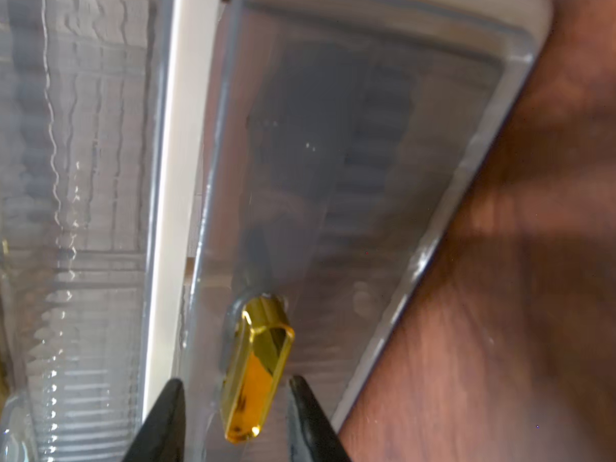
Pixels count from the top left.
Distance of pixel 277,378 from the lens? Use m. ~0.095 meters
How far off is pixel 277,378 from pixel 37,207? Use m. ~0.071 meters
Length of the straight line joining pixel 423,245 and pixel 408,331? Use m. ~0.037 meters
Quick one: depth of pixel 408,331? Use m. ~0.128 meters
Work out which of pixel 418,412 and pixel 423,245 is closer to the camera. pixel 423,245
From where the camera sits, does pixel 37,207 lie nearer than pixel 102,375? Return a boolean. true
What's the camera depth reading for pixel 5,374? Use m. ~0.078 meters
